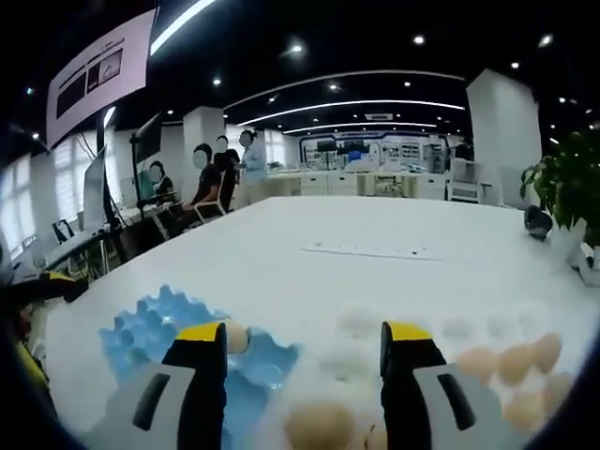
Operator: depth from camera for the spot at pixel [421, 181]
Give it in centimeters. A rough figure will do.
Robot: 213 cm
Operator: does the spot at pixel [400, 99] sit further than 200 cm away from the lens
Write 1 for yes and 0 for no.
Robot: 1
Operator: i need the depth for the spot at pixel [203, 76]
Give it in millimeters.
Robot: 2421 mm
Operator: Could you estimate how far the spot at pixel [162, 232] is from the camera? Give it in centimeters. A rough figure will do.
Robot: 174 cm
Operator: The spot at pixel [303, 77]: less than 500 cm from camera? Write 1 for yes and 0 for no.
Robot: 1
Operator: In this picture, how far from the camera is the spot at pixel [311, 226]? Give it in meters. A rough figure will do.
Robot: 0.55 m
